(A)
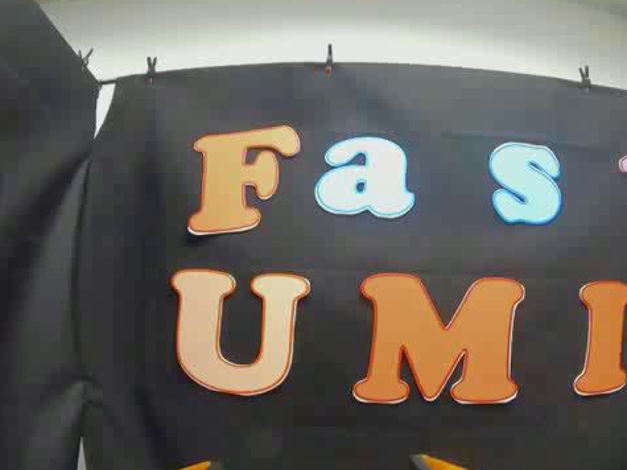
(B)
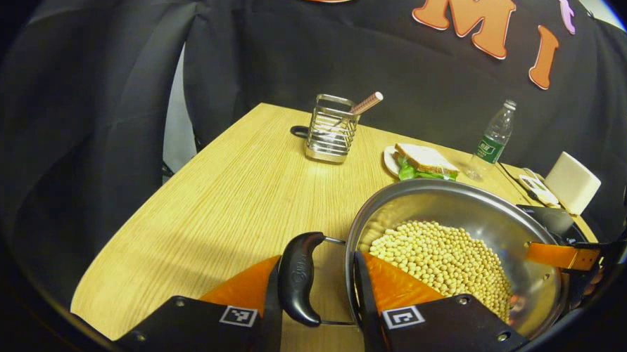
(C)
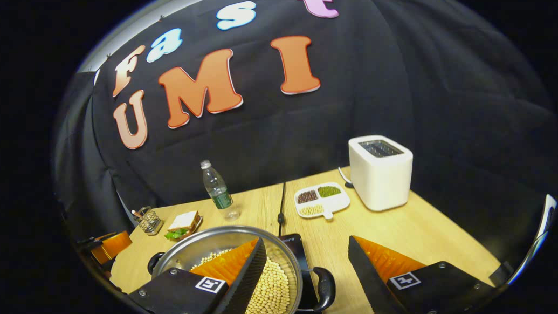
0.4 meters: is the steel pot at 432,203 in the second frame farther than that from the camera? No.
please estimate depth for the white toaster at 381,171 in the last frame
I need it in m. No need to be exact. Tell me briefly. I'd say 0.33 meters.
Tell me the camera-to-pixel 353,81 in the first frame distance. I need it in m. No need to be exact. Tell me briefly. I'd estimate 1.09 meters.
